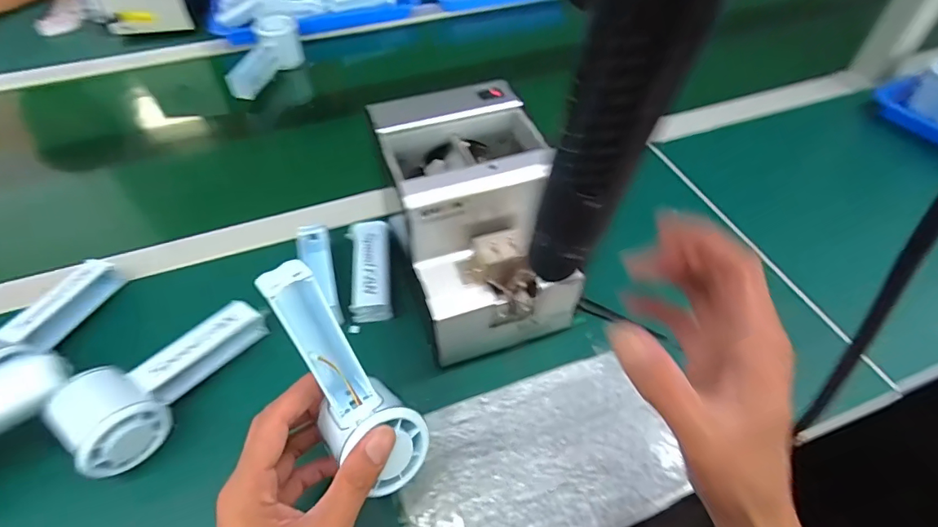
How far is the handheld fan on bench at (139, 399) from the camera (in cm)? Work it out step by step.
Endpoints: (51, 433), (268, 331)
Physical span ≈ 18.8 cm
Span in the image = sqrt((268 - 51)^2 + (433 - 331)^2) = 240 px
Focal length ≈ 480 px
Depth = focal length * physical span / span in the image = 480 * 18.8 / 240 = 37.6 cm
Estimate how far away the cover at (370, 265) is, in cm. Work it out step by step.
Endpoints: (366, 221), (371, 322)
Physical span ≈ 9.6 cm
Span in the image = sqrt((371 - 366)^2 + (322 - 221)^2) = 101 px
Depth = focal length * physical span / span in the image = 480 * 9.6 / 101 = 45.6 cm
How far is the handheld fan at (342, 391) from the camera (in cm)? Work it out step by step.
Endpoints: (257, 278), (411, 480)
Physical span ≈ 15.4 cm
Span in the image = sqrt((411 - 257)^2 + (480 - 278)^2) = 254 px
Depth = focal length * physical span / span in the image = 480 * 15.4 / 254 = 29.1 cm
